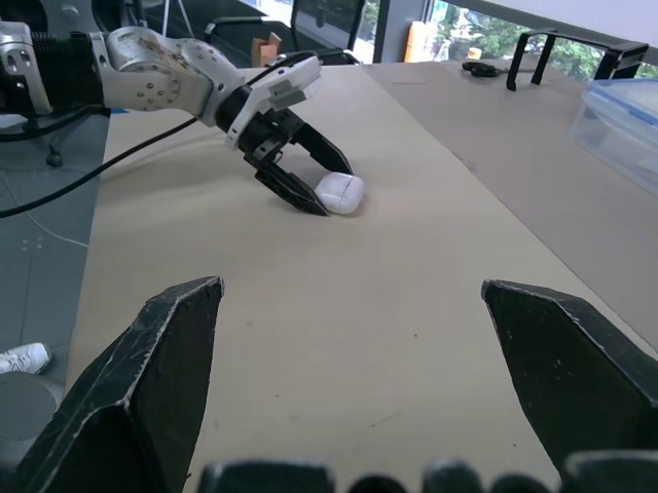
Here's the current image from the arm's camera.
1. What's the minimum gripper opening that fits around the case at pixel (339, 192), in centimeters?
4.4
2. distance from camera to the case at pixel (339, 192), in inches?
14.7
